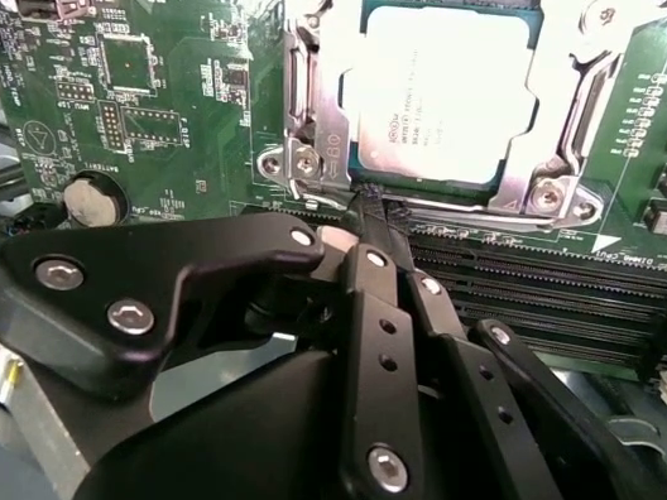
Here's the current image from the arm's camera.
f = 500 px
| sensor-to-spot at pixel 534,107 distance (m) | 0.127 |
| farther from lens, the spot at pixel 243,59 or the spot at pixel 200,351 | spot at pixel 243,59 |
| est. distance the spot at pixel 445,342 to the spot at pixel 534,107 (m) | 0.068 |
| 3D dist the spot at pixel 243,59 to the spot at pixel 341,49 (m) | 0.031 |
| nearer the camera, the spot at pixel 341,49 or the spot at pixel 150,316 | spot at pixel 150,316 |
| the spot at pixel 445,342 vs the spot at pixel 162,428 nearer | spot at pixel 162,428 |
